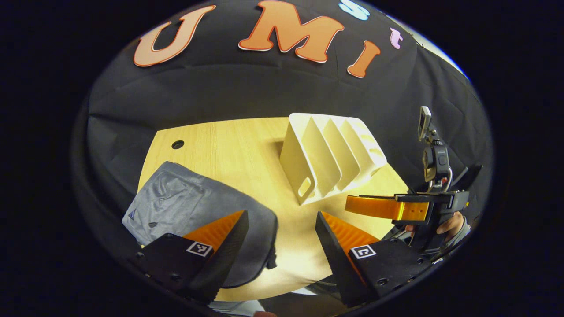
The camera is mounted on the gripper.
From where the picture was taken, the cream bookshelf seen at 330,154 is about 15 inches away.
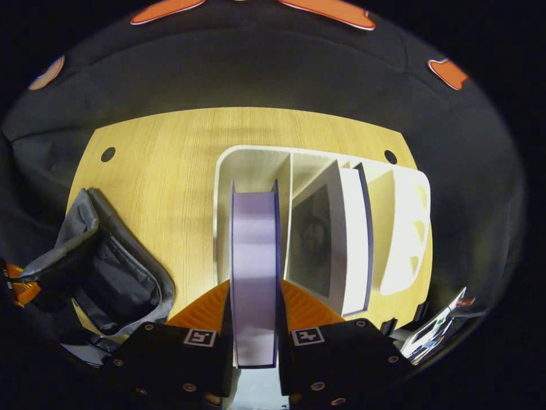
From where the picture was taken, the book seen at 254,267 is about 5 inches away.
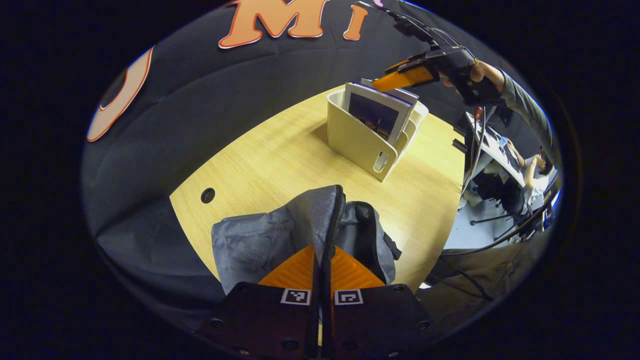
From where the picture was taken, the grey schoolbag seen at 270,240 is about 13 inches away.
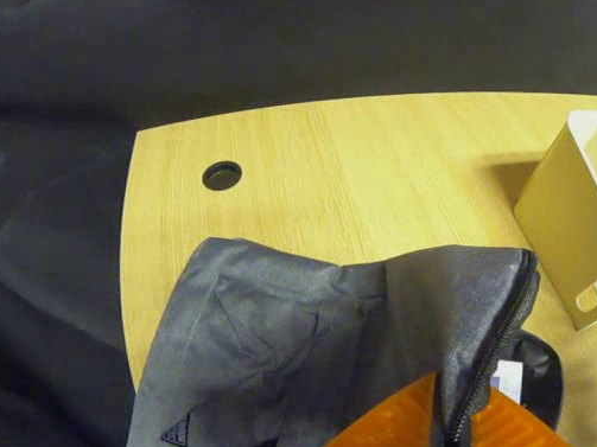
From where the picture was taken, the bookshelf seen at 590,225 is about 13 inches away.
